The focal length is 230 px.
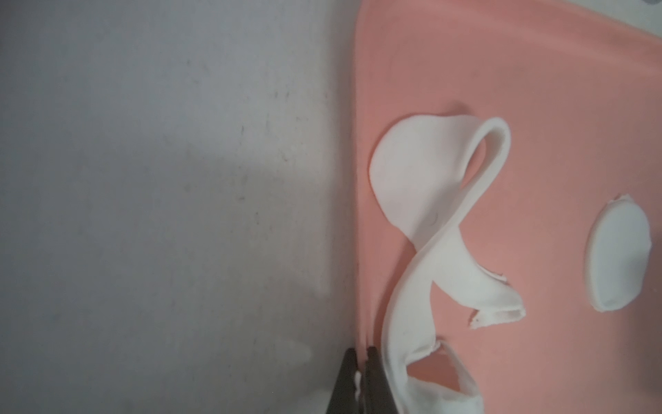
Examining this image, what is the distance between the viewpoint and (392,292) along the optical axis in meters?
0.099

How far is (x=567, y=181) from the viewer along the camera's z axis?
0.428 ft

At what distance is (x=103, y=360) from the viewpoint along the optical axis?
0.074 meters

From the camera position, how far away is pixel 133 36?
7.0 centimetres

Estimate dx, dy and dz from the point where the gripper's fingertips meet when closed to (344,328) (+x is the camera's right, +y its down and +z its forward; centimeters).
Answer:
(0.0, -0.6, 0.3)

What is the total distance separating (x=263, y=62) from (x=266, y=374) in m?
0.109

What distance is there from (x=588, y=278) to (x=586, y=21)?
133 mm

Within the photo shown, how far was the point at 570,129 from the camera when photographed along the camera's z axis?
0.424ft

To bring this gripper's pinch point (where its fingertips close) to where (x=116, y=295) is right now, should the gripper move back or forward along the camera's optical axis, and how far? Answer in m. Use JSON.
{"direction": "back", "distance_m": 0.022}

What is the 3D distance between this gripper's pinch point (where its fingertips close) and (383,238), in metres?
0.045

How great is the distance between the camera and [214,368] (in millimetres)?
85

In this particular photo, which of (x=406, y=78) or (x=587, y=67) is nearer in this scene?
(x=406, y=78)

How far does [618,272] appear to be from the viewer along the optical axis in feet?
0.474

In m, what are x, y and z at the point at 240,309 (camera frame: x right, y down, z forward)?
(-0.039, 0.032, 0.086)

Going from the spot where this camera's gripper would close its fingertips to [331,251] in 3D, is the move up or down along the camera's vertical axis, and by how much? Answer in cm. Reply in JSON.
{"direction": "up", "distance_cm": 3.7}

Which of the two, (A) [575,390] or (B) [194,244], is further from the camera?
(A) [575,390]

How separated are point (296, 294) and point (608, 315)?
19.8cm

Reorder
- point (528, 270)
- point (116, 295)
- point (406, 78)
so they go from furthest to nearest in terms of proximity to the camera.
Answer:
point (528, 270) → point (406, 78) → point (116, 295)

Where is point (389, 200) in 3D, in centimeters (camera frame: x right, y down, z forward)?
(1.8, -0.6, 9.5)

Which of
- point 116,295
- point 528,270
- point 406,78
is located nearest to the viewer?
point 116,295

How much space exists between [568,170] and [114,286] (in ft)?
0.694

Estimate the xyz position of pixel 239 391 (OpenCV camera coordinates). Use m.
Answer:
(-0.040, 0.062, 0.088)

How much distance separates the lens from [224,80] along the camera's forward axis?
79 mm

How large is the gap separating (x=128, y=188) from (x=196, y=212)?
2.0cm

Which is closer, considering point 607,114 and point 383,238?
point 383,238

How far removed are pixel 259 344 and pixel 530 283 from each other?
5.47 inches

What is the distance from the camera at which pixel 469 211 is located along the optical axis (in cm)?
10.9
